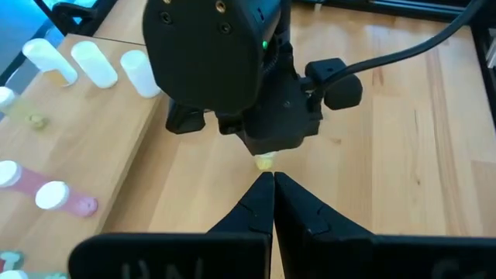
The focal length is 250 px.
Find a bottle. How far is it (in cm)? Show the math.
Pixel: (16, 107)
Edges: (13, 120), (26, 100)
Size in pixels = sqrt((26 - 13)^2 + (120 - 100)^2) = 24 px
Real size ≈ 2.9 cm
Depth = focal length * real size / size in pixels = 250 * 2.9 / 24 = 30.2 cm
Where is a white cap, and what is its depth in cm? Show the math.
Pixel: (52, 194)
Edges: (36, 195), (68, 195)
Size in pixels = 68 - 36 = 32 px
Real size ≈ 2.9 cm
Depth = focal length * real size / size in pixels = 250 * 2.9 / 32 = 22.7 cm
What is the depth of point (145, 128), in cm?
34.4
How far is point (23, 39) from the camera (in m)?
1.68
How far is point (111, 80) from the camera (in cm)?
35.8
